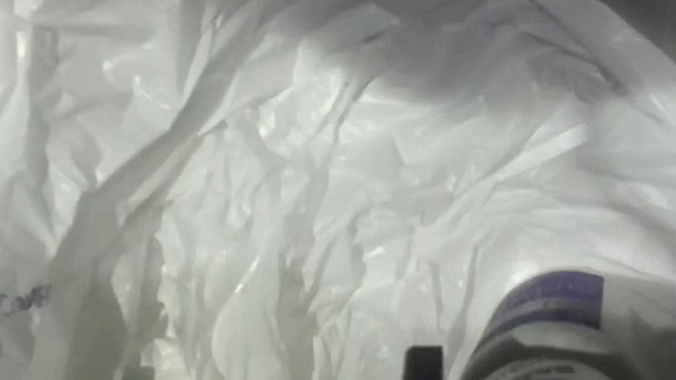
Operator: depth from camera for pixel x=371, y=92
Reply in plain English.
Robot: Close to 0.225 m.
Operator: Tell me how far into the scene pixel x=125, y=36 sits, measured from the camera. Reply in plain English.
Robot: About 0.215 m.
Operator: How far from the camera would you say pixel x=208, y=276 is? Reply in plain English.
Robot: 0.241 m.
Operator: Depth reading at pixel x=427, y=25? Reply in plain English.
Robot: 0.217 m.
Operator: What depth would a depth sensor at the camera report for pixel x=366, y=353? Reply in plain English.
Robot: Around 0.234 m.
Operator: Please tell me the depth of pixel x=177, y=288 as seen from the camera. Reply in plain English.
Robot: Roughly 0.245 m from the viewpoint.
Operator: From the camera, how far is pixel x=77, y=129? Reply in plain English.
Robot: Maybe 0.217 m.
